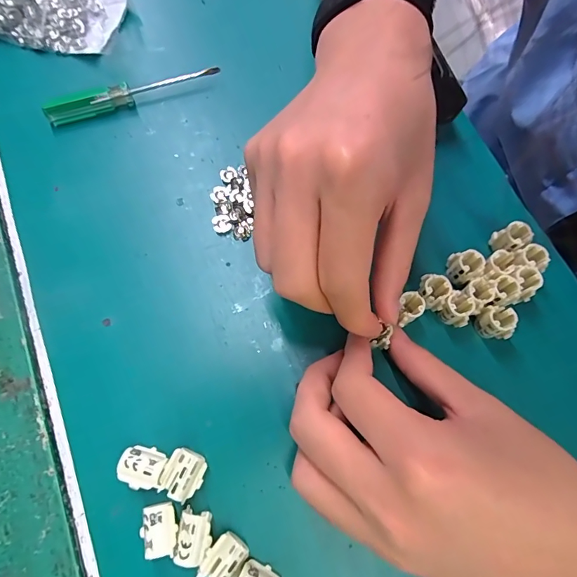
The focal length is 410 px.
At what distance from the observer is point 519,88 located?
1.009 ft

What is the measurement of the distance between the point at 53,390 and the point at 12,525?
66 mm

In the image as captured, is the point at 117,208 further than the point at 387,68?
Yes

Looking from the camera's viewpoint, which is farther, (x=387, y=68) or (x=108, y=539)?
(x=108, y=539)

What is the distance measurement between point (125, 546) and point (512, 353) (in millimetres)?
231

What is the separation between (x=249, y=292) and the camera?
247 mm

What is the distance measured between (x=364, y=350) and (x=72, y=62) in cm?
28.5

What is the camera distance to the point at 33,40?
0.29m

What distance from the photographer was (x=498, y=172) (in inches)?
12.13

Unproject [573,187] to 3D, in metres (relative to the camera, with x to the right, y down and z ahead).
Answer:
(0.191, -0.068, 0.277)

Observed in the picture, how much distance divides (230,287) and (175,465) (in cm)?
10.0

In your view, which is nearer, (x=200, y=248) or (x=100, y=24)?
(x=200, y=248)

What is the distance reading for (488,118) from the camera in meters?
0.43

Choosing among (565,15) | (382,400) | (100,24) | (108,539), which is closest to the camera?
(382,400)

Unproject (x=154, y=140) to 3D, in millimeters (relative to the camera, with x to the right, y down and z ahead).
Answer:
(-90, -100, 280)

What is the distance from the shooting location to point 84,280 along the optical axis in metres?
0.25

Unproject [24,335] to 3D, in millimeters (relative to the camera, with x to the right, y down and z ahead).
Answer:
(-150, 27, 235)

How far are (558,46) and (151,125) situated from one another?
0.893 feet

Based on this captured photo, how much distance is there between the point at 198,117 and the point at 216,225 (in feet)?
0.28

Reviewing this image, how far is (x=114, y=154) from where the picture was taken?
277 mm

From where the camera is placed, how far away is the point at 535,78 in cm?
28.9

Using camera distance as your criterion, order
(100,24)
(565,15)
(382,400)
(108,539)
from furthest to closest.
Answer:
1. (100,24)
2. (565,15)
3. (108,539)
4. (382,400)

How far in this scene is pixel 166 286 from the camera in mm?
247
